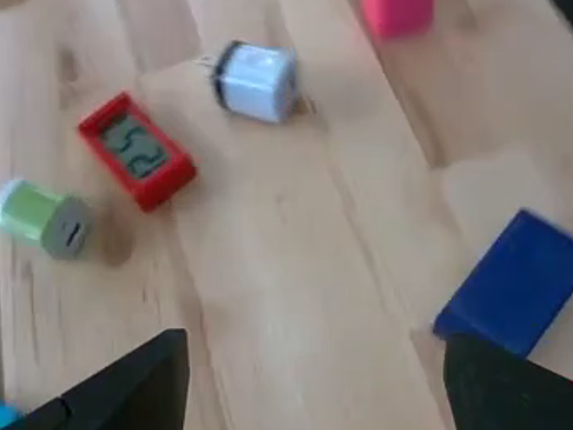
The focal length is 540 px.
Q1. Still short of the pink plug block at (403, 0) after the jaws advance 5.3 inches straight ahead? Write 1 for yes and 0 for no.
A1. 1

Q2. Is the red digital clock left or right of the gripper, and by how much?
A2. 2.8 inches to the left.

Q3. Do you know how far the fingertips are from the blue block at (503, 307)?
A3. 5.3 inches.

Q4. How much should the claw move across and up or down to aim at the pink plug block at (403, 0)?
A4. 2.3 inches to the right, 3.6 inches up.

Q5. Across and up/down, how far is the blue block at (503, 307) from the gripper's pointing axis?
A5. 3.3 inches to the right, 1.2 inches down.

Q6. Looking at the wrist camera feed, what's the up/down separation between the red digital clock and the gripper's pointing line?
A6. 0.5 inches up.

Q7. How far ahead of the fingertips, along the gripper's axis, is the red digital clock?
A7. 7.2 inches.

